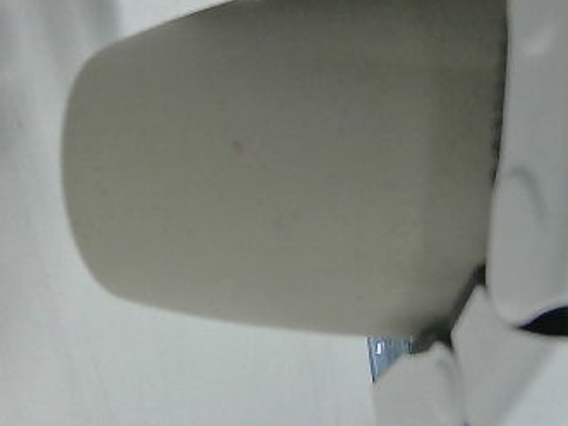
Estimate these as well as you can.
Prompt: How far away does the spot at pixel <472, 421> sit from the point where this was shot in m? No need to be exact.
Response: Its depth is about 0.10 m.

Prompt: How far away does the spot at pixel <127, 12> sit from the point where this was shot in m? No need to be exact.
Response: Its depth is about 0.31 m.

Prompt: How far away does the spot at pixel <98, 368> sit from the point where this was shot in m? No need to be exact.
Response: Its depth is about 0.30 m.

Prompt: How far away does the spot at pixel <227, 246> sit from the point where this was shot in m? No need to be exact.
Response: Its depth is about 0.12 m.

